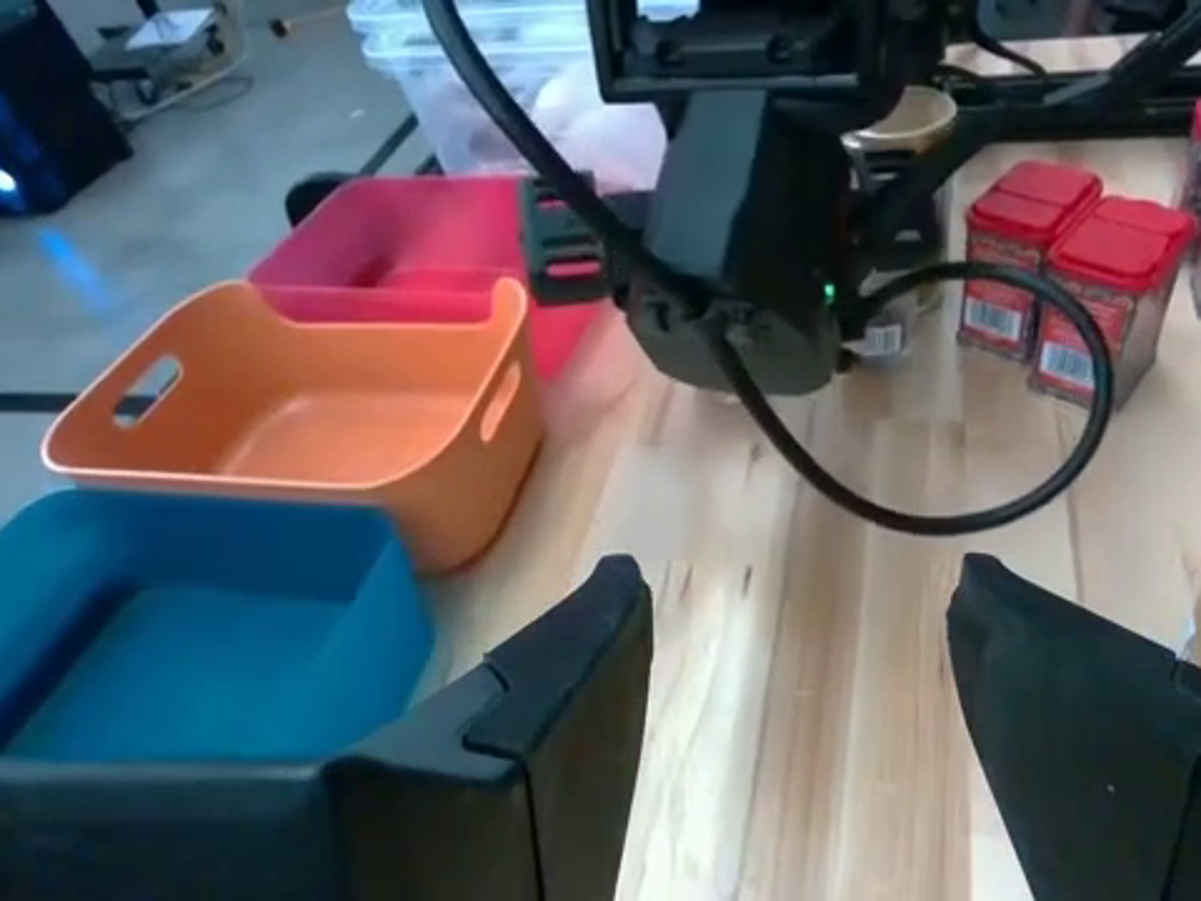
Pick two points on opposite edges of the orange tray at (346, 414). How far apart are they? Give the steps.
True span ≈ 22.0 cm
Edges: (51, 429), (538, 424)
Apparent span = √((538 − 51)² + (429 − 424)²) = 487 px
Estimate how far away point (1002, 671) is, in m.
0.088
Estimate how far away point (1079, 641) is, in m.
0.077
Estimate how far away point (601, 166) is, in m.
0.501
